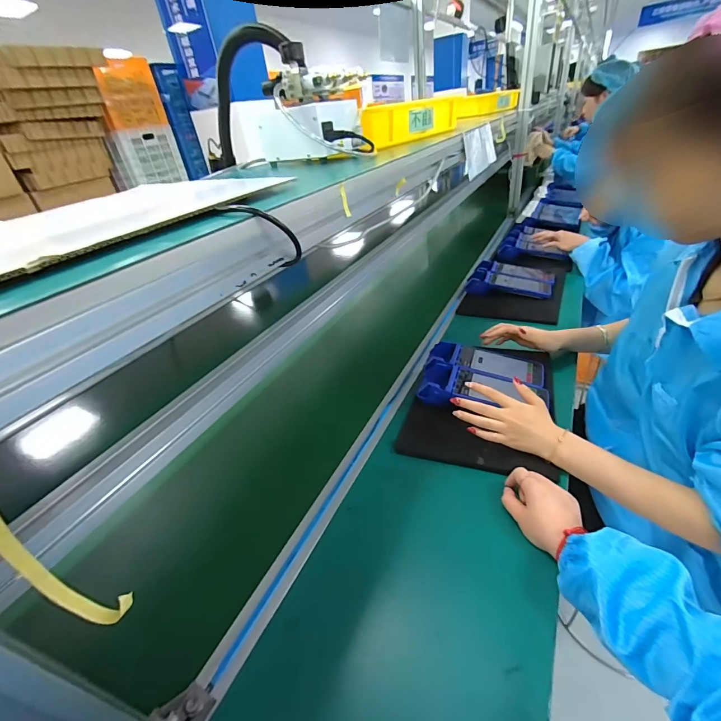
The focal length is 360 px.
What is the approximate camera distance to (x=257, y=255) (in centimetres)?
36.7

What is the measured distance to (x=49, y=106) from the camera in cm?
165.2

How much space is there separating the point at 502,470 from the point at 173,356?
0.69 m

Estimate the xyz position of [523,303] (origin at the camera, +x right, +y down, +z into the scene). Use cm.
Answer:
(44.3, -15.6, 97.2)

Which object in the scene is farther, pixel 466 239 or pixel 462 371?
pixel 466 239

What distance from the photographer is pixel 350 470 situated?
60.0 cm

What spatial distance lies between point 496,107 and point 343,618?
181.2 cm

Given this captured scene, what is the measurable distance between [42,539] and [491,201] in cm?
243.0

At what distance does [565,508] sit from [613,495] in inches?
4.92

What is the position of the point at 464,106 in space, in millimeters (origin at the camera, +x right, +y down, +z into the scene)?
(440, -1075, 1516)

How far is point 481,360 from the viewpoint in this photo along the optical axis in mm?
727

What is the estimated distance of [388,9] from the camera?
4.120ft

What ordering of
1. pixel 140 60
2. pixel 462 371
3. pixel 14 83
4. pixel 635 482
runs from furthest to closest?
pixel 140 60 → pixel 14 83 → pixel 462 371 → pixel 635 482

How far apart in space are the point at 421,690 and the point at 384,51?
1.81 m

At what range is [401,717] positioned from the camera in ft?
1.20

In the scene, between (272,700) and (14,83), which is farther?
(14,83)

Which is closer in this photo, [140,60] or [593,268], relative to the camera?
[593,268]

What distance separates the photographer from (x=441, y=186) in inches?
66.88

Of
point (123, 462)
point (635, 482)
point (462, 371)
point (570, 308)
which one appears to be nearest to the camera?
point (123, 462)

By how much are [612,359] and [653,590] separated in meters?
0.46

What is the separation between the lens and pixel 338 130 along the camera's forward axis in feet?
2.11

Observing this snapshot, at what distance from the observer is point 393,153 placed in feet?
2.59

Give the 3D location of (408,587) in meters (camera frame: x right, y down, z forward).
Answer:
(0.060, 0.287, 0.452)
